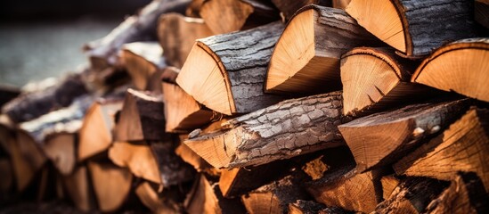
Tell me the distance from the viewpoint to the log located at column 273, row 133. (Unit: cm) Leave out the unit.

112.5

What's the distance to the spot at pixel column 461, row 151 from the camera position? (Unit: cm) Leave out the unit.

98.5

What's the camera depth reading for the spot at pixel column 414, row 28? (Unit: cm) Leave out the unit.

104.8

Give me the range from the camera to the spot at pixel column 435, row 57. (Unit: cm) Leave out the unit.

100.6

Depth estimate for the spot at pixel column 484, row 148, please. (Unit: cm) Leave out the unit.

95.9

How distant is the spot at pixel column 484, row 148 from the log located at column 273, row 133? (Unit: cm) Leave out the unit.

35.7

Please compute the straight-line distance between the spot at pixel column 461, row 151 and the spot at pixel column 435, row 57. (Unit: cm) Leave out the unit.

15.5

